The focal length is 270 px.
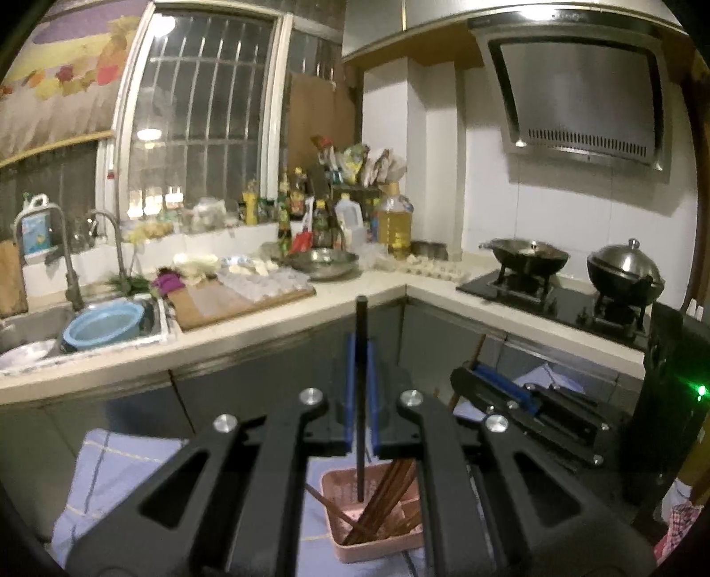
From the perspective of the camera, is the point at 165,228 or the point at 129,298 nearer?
the point at 129,298

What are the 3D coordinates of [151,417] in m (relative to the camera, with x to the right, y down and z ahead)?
(-0.461, 0.303, 0.420)

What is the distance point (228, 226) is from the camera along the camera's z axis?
3.278 ft

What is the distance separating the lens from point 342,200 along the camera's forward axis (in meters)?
1.10

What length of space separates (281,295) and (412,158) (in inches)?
34.79

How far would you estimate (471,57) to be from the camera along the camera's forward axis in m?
0.89

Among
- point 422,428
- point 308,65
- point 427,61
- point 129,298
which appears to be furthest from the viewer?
point 308,65

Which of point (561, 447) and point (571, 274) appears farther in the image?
point (571, 274)

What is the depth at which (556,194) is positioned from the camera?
896 mm

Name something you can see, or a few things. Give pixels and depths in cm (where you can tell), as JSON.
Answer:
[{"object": "pink slotted basket", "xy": [379, 545]}, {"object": "black chopstick", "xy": [360, 328]}, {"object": "L-shaped counter", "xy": [275, 333], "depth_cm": 61.2}, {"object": "blue checked cloth", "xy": [116, 479]}, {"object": "sink", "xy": [35, 333]}]

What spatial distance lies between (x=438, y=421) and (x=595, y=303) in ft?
3.38

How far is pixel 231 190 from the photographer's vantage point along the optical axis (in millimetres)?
1160

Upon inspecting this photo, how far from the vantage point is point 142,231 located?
75.4 cm

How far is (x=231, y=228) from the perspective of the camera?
989 millimetres

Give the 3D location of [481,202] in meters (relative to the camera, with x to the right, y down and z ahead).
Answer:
(0.572, -0.370, 1.165)

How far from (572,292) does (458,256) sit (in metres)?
0.58

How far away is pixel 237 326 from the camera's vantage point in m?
0.57

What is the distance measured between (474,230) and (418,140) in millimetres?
509
